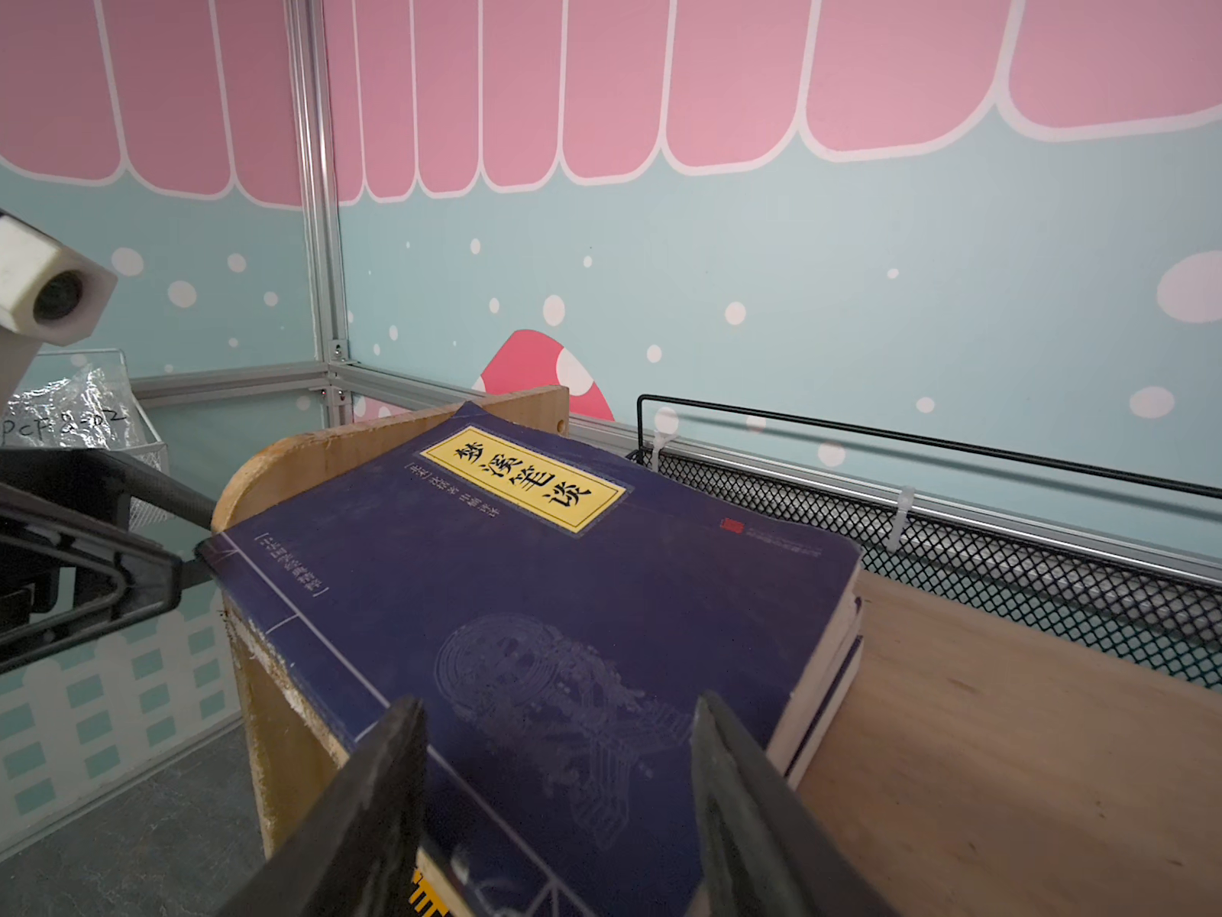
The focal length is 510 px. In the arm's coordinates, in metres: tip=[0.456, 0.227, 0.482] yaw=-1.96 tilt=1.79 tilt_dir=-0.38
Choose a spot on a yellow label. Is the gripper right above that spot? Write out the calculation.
Yellow label: at (522, 475)
Spot straight below the gripper: (546, 823)
Gap right in the picture ≈ -0.013 m
Gap up in the picture ≈ 0.133 m
Picture right, in the arm's axes = (cos(yaw), sin(yaw)) = (cos(-1.96), sin(-1.96)) = (-0.379, -0.925)
Picture up, in the arm's axes = (-sin(yaw), cos(yaw)) = (0.925, -0.379)
Move = gap right × picture right + gap up × picture up = -0.013 × (-0.379, -0.925) + 0.133 × (0.925, -0.379) = (0.128, -0.038) m
Target = tip + move = (0.456, 0.227) + (0.128, -0.038) = (0.584, 0.189) m
Length of the move = √(0.128² + (-0.038)²) = 0.134 m
Lined up (within 0.02 m)? 0.134 ≥ 0.02, so no
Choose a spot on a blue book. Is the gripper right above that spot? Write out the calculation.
Blue book: at (506, 578)
Spot straight below the gripper: (546, 823)
Gap right in the picture ≈ -0.014 m
Gap up in the picture ≈ 0.074 m
Picture right, in the arm's axes = (cos(yaw), sin(yaw)) = (cos(-1.96), sin(-1.96)) = (-0.379, -0.925)
Picture up, in the arm's axes = (-sin(yaw), cos(yaw)) = (0.925, -0.379)
Move = gap right × picture right + gap up × picture up = -0.014 × (-0.379, -0.925) + 0.074 × (0.925, -0.379) = (0.074, -0.015) m
Target = tip + move = (0.456, 0.227) + (0.074, -0.015) = (0.530, 0.212) m
Length of the move = √(0.074² + (-0.015)²) = 0.076 m
Lined up (within 0.02 m)? 0.076 ≥ 0.02, so no
